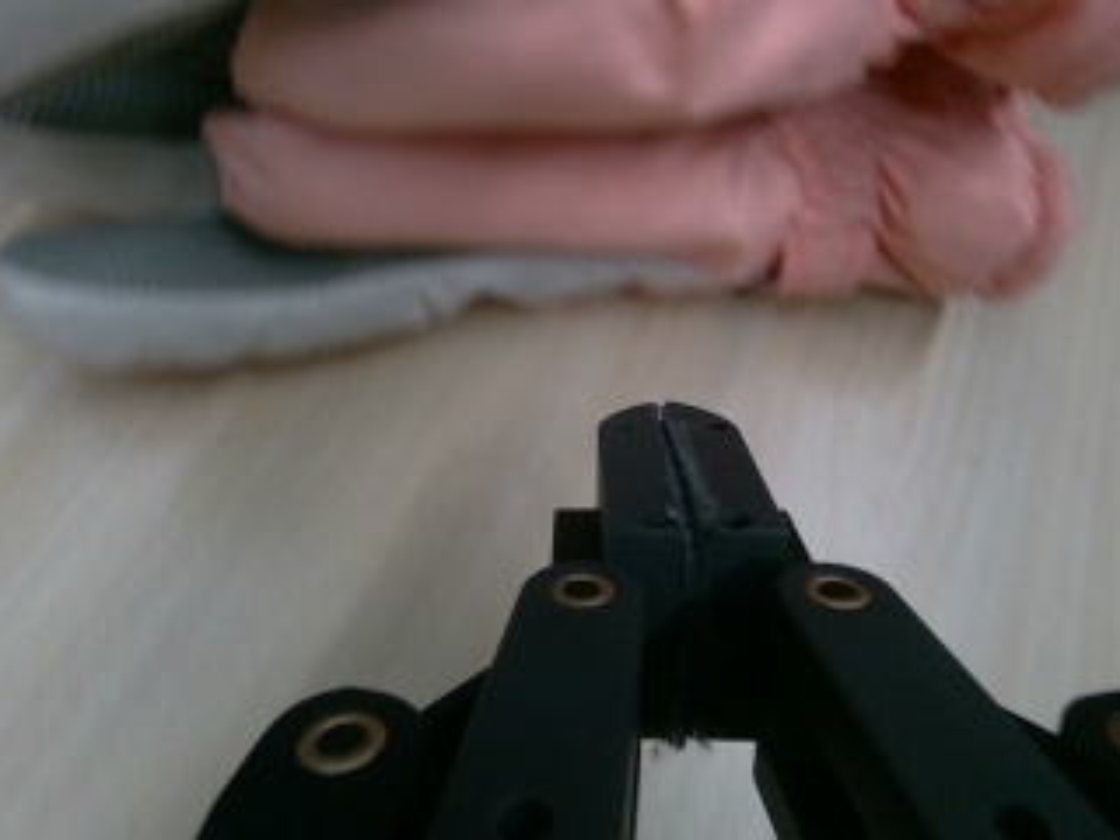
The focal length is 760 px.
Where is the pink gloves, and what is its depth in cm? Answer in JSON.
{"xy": [642, 173], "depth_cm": 14.4}
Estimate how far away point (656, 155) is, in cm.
14.4
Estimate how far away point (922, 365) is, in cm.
18.1
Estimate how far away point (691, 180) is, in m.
0.147
